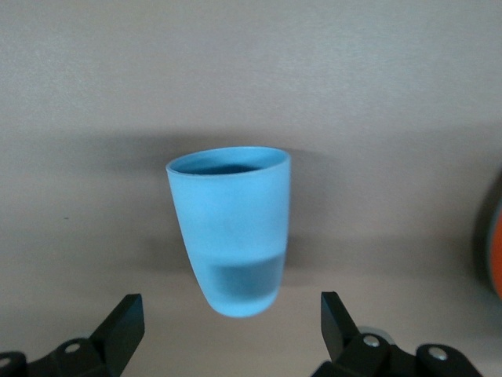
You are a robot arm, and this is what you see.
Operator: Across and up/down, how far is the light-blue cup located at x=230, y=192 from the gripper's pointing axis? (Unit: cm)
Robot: 0.1 to the left and 5.7 up
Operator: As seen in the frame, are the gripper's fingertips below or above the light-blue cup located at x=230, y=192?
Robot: below
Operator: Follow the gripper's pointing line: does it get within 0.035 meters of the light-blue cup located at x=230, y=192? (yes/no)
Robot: no
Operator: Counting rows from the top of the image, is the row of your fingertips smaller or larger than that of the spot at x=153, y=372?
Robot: smaller
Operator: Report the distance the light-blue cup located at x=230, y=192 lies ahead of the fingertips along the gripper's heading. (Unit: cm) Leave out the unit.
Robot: 1.3
